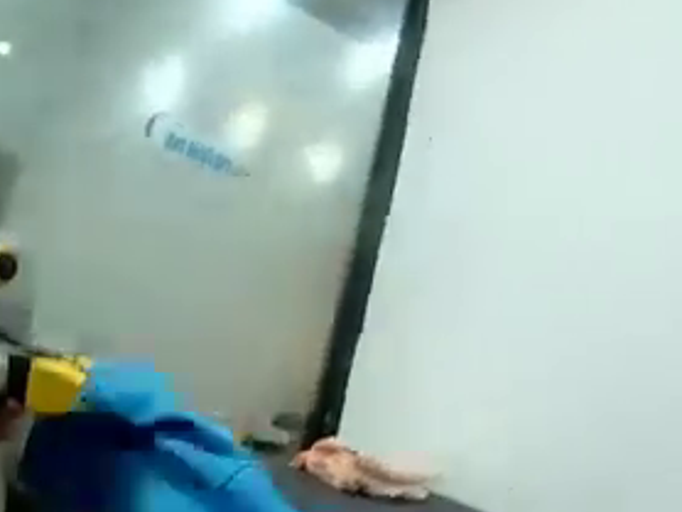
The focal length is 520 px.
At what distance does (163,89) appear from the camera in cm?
95.1

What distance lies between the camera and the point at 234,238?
1.03m

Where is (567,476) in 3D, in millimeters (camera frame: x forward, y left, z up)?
(663, -342, -313)

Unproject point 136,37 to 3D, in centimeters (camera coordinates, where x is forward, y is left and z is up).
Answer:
(91.8, 39.6, 45.1)

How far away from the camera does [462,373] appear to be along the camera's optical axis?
2.929 feet

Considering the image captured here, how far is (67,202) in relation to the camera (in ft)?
2.76

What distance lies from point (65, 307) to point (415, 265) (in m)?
0.70

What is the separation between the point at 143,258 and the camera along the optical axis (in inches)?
36.30

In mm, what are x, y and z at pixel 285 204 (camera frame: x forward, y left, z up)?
(1108, 117, 112)

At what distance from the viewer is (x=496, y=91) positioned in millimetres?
1051

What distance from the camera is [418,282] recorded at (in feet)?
3.49

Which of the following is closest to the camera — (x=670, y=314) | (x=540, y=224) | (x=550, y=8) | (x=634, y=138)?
(x=670, y=314)

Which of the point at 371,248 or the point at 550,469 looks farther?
the point at 371,248

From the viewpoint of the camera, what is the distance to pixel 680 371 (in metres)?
0.58

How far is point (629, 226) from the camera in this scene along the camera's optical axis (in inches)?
28.35

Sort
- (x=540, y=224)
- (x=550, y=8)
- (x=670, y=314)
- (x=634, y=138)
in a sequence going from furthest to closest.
(x=550, y=8), (x=540, y=224), (x=634, y=138), (x=670, y=314)

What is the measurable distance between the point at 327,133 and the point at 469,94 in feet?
1.11

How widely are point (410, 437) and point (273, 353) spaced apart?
0.34m

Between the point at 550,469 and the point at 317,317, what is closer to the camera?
the point at 550,469

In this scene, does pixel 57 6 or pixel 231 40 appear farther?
pixel 231 40

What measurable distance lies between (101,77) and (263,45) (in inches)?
14.69

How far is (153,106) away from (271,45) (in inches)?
12.63

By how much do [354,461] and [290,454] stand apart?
42.8 cm
